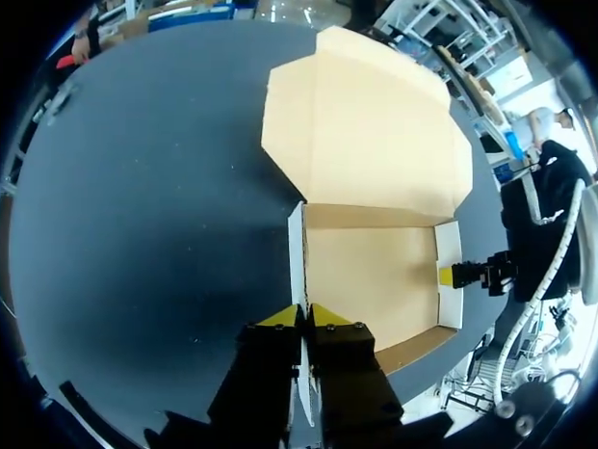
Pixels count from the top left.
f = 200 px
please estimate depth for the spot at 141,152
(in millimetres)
153 millimetres.

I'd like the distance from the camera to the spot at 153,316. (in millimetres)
130 millimetres.

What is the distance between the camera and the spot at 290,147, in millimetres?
133 millimetres.

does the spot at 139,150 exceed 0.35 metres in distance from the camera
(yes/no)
No.

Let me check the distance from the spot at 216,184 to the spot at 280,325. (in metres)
0.137 metres.

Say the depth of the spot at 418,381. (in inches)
7.4 inches.

